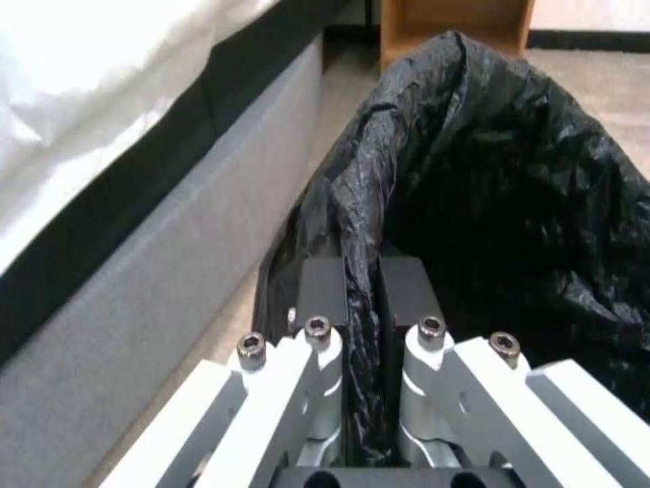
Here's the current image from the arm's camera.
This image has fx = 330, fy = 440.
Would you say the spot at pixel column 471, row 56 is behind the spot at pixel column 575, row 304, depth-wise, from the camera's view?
nope
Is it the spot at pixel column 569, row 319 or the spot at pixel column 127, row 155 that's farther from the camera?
the spot at pixel column 127, row 155
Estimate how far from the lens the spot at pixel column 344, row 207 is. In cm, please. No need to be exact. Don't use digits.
twelve centimetres
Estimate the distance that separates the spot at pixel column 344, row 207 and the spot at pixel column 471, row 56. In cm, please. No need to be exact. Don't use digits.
nine centimetres
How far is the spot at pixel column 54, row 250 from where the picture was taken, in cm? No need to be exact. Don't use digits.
thirty-one centimetres
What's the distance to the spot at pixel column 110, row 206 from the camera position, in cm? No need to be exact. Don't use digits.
thirty-six centimetres
